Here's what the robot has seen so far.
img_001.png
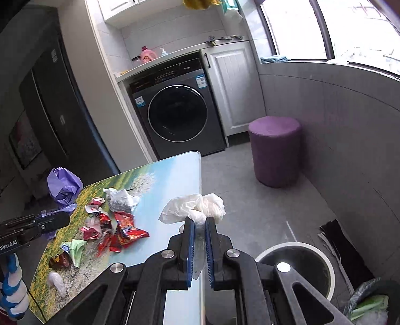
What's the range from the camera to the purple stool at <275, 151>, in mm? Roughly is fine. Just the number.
795

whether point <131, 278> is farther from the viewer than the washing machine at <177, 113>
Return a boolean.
False

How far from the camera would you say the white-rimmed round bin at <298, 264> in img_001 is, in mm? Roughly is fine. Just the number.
366

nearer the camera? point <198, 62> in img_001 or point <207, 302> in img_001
point <207, 302> in img_001

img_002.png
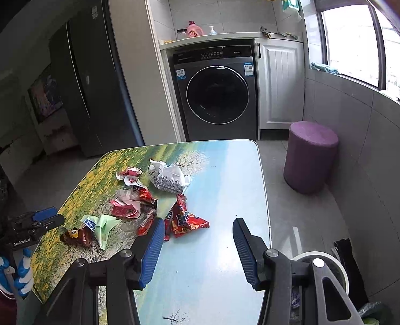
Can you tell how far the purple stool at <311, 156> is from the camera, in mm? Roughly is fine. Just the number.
710

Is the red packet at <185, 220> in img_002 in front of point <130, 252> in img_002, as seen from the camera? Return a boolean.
False

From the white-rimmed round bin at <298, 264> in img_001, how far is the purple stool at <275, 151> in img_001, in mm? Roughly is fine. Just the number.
569

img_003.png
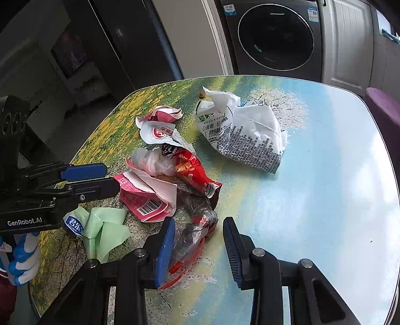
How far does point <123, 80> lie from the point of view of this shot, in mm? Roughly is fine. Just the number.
1405

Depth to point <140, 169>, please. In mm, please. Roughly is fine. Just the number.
180

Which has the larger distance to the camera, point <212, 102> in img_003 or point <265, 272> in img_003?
point <212, 102> in img_003

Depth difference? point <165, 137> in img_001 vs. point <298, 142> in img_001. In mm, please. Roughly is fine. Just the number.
599

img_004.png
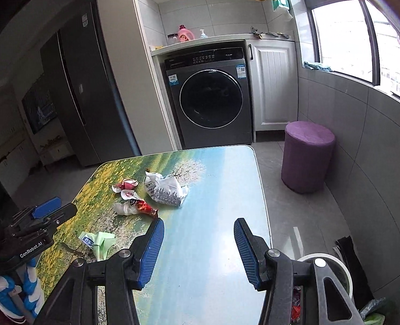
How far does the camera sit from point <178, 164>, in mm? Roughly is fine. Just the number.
474

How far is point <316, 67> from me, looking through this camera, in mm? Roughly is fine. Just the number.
734

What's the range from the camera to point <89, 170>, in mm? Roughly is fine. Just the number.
1691

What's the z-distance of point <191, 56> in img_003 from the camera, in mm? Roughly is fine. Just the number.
986

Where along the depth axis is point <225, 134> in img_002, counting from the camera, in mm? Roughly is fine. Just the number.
1384

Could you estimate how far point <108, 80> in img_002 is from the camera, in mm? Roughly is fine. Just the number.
1166

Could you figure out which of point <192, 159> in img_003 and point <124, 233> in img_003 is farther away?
point <192, 159> in img_003

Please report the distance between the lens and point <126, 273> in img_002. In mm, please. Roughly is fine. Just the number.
57

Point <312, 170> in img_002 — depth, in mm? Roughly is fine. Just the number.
746

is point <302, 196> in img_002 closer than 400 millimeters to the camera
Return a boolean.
False

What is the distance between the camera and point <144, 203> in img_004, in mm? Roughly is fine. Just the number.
327

